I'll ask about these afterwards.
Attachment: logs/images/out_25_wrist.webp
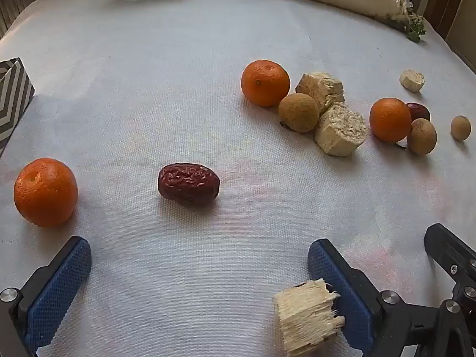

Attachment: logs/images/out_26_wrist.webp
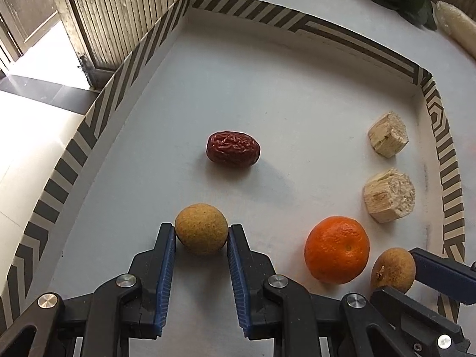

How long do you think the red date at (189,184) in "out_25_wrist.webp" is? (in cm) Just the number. 2.9
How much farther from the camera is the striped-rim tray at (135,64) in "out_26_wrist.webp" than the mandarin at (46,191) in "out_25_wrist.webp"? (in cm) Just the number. 4.6
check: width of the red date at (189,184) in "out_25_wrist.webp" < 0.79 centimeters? nope
